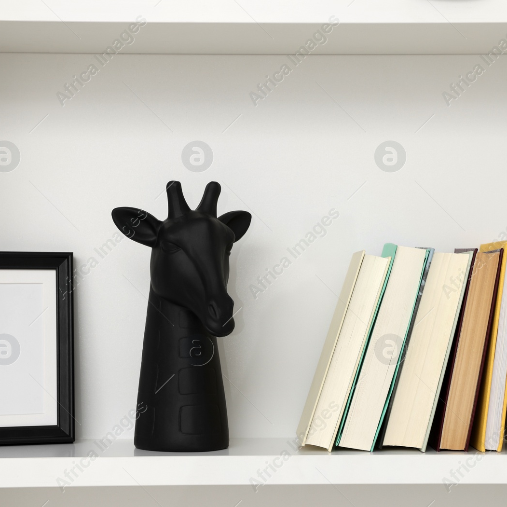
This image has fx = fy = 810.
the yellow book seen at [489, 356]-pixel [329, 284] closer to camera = the yellow book seen at [489, 356]
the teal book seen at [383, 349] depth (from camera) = 81.1 cm
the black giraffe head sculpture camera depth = 83.1 cm
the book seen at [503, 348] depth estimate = 81.0 cm
